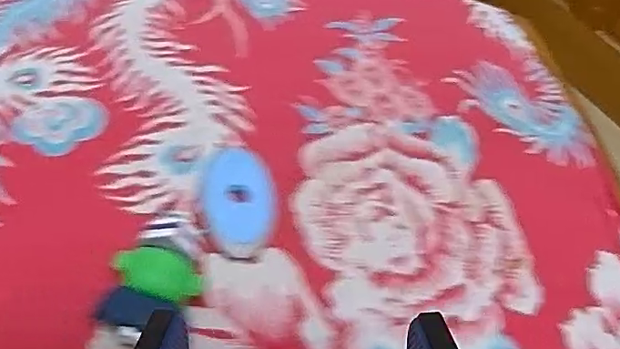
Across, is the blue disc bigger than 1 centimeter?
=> yes
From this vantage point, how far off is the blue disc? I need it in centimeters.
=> 22.2
